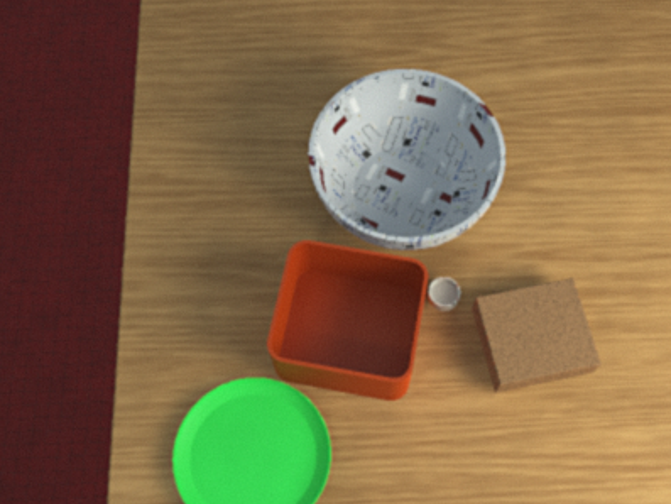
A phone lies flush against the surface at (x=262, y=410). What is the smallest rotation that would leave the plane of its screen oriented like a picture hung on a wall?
roughly 90°
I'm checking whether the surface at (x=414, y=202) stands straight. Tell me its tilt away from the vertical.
roughly 90°
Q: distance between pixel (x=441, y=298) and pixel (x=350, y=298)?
roughly 93 millimetres
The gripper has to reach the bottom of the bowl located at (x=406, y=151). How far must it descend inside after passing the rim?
roughly 84 millimetres
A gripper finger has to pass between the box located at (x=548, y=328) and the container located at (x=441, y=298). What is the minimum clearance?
roughly 15 millimetres
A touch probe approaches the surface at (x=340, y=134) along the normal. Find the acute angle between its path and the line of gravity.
roughly 65°
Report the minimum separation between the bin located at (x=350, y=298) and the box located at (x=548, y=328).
roughly 50 millimetres
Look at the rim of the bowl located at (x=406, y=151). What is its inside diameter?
roughly 184 millimetres
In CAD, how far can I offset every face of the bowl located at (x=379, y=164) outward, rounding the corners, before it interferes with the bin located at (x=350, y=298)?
roughly 10 millimetres
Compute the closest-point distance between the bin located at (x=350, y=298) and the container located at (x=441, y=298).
roughly 6 millimetres
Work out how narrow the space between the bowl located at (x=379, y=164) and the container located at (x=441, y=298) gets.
roughly 35 millimetres
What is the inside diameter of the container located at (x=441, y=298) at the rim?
roughly 29 millimetres
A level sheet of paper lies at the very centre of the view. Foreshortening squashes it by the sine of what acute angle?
roughly 67°
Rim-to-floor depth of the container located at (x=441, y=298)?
roughly 10 millimetres
